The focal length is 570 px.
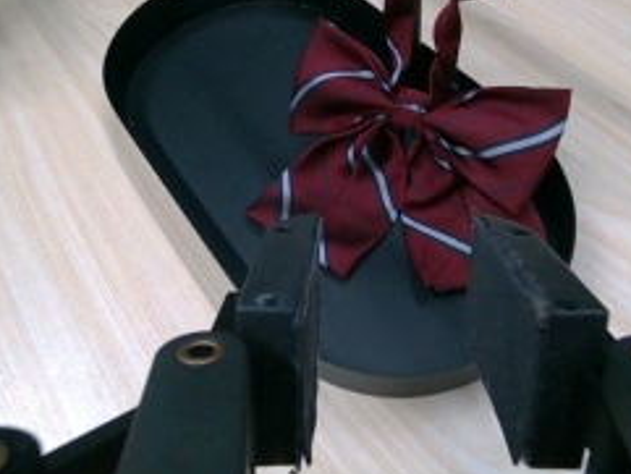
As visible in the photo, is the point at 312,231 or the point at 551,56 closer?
the point at 312,231

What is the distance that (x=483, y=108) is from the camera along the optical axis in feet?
0.808

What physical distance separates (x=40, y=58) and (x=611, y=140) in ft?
1.178

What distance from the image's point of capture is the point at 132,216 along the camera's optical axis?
0.995ft

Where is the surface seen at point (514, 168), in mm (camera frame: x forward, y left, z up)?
(241, -86, 29)

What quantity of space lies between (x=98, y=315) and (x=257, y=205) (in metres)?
0.092

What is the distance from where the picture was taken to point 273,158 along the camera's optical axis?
308 millimetres

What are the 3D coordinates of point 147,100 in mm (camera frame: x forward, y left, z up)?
(346, 101, 83)

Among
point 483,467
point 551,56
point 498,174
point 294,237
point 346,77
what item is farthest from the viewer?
point 551,56

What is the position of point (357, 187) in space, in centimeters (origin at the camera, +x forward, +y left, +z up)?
(28.4, -2.1, 2.5)

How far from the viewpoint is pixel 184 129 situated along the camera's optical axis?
1.078ft

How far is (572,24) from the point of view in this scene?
0.344 metres

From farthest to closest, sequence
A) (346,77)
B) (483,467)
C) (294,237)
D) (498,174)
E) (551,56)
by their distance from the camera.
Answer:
(551,56) > (346,77) > (498,174) > (483,467) > (294,237)

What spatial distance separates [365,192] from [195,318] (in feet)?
0.332

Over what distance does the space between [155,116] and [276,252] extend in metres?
0.273

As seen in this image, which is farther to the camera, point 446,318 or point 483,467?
point 446,318

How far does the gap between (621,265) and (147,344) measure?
0.720ft

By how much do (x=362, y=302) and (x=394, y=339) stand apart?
2.2 cm

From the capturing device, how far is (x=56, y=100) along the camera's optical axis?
0.359 m

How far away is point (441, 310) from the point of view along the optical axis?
0.252 m

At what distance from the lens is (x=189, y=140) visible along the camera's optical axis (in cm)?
32.4

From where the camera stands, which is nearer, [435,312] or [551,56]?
[435,312]

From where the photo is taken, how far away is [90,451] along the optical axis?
64 millimetres
